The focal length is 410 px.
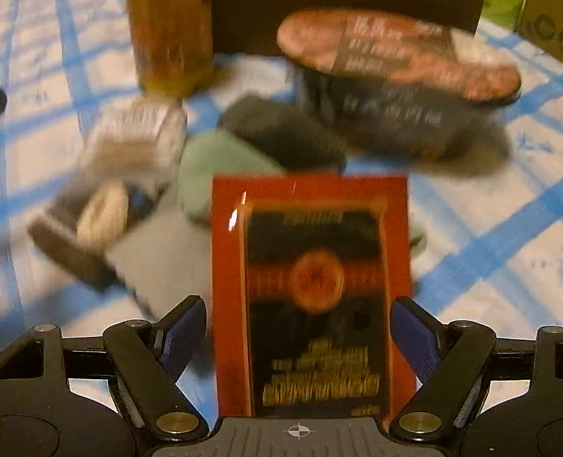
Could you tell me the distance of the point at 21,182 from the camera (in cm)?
32.7

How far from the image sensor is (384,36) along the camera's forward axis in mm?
319

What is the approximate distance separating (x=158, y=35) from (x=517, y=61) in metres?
0.467

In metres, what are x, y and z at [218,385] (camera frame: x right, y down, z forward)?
(-0.033, 0.082, 0.203)

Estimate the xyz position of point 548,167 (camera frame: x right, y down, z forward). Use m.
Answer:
(0.262, -0.057, 0.343)

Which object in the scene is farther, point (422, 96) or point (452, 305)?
point (422, 96)

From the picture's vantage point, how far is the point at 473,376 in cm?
7.1

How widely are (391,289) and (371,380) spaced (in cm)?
5.2

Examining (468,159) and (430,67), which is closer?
(430,67)

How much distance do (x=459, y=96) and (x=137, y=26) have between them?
0.298m

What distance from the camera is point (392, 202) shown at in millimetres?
231

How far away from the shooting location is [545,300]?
254 mm

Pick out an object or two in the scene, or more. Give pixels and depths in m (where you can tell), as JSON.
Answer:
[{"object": "dark grey cloth", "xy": [282, 133], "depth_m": 0.280}, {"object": "plastic-wrapped packet", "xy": [133, 133], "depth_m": 0.267}, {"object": "pale green cloth", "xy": [222, 171]}, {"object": "striped sock", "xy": [78, 248], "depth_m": 0.259}, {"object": "noodle bowl", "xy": [398, 72], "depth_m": 0.279}]

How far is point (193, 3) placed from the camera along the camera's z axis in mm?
340

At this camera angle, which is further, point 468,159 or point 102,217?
point 468,159

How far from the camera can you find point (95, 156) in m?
0.264

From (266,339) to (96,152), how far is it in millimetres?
172

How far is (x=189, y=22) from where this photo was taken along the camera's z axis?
352mm
